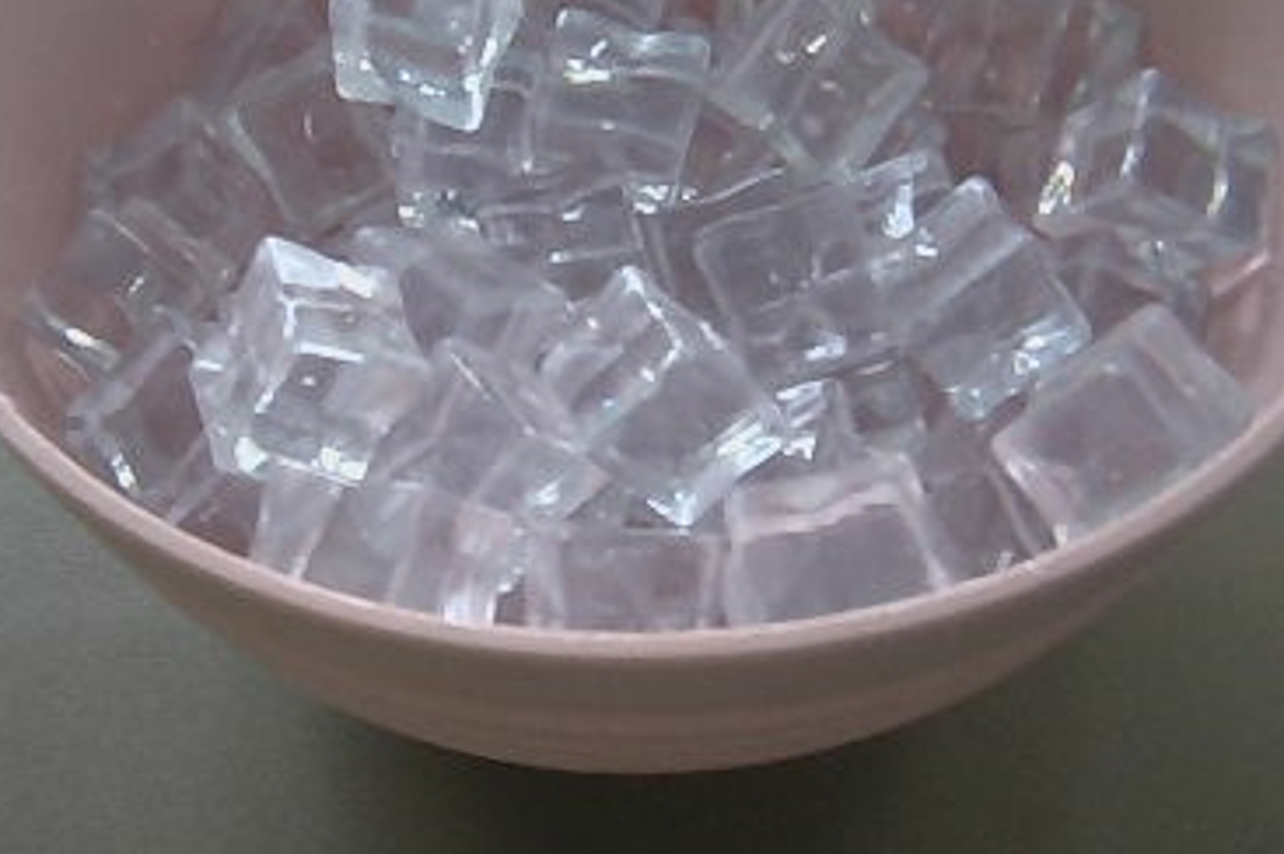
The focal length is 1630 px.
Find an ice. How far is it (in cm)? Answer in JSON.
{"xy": [1124, 421], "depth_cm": 20.4}
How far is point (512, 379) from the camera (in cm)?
21.4
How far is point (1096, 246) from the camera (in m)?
0.23
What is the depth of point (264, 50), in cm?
26.6
